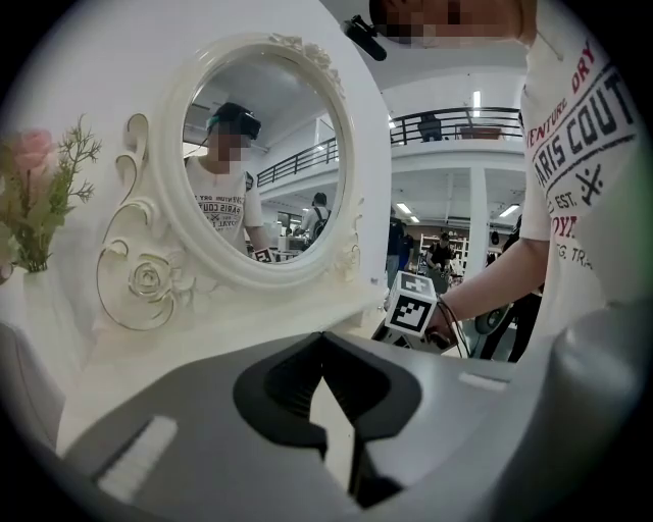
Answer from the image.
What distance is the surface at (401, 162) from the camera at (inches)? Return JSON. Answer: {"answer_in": 95.8}
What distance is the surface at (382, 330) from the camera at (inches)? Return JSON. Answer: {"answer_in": 12.3}
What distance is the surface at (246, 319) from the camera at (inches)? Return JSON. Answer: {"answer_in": 10.7}
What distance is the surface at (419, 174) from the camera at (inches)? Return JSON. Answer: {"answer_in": 96.2}
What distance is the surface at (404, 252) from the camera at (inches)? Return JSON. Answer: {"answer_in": 104.8}
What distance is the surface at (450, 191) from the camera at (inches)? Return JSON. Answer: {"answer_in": 109.1}
